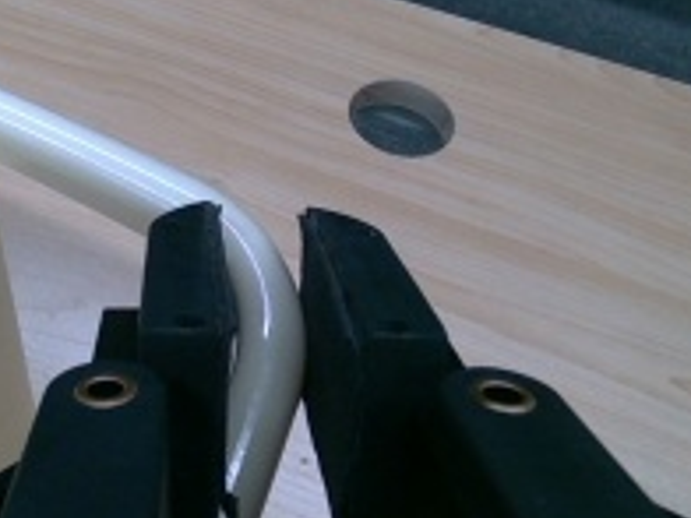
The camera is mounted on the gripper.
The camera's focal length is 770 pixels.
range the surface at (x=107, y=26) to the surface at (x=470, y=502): 36.2 centimeters
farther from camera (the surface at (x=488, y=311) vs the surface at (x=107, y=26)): the surface at (x=107, y=26)
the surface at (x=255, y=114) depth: 35.8 centimeters
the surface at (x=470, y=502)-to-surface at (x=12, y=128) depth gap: 3.7 centimeters
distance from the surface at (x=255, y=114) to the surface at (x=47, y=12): 12.7 centimeters
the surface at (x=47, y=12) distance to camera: 37.1 centimeters
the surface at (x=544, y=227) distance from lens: 35.3 centimeters
